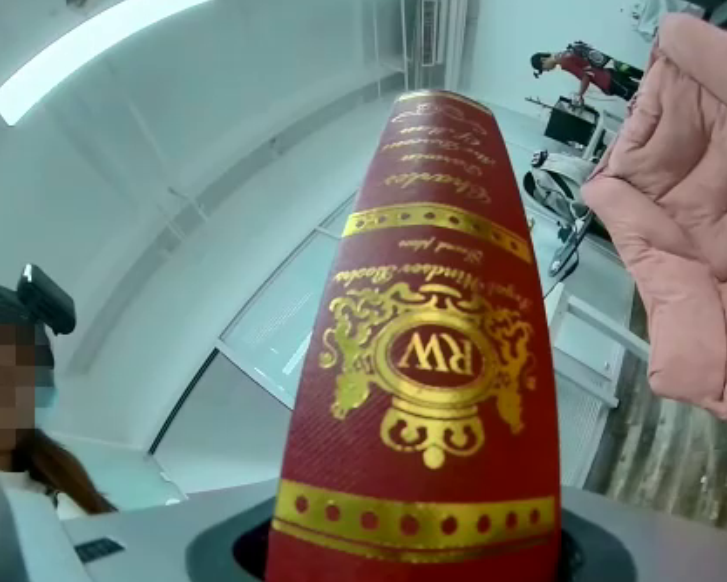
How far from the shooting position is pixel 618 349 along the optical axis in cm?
110.4

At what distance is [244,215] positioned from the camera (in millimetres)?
2319

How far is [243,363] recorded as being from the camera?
5.208ft

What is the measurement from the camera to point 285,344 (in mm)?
1605

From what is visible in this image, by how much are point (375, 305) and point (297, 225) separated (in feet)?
7.169

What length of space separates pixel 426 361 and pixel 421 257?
3.1 cm

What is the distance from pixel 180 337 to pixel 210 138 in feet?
5.272

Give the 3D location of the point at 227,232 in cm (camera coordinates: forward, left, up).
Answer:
(224.0, 117.1, 52.7)

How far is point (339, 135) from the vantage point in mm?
2820

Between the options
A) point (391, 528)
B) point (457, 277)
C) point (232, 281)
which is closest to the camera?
point (391, 528)

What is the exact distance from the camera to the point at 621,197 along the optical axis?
0.519 meters

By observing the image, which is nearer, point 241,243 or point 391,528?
point 391,528

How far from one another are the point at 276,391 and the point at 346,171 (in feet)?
6.417

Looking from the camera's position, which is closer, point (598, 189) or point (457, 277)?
point (457, 277)

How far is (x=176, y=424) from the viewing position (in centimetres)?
148.3

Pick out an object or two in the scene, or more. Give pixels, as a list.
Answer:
- gold crest (426, 431)

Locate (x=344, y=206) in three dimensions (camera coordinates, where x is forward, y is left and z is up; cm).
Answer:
(216.2, 16.2, 68.4)

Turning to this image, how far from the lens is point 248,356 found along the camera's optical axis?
160.9 centimetres
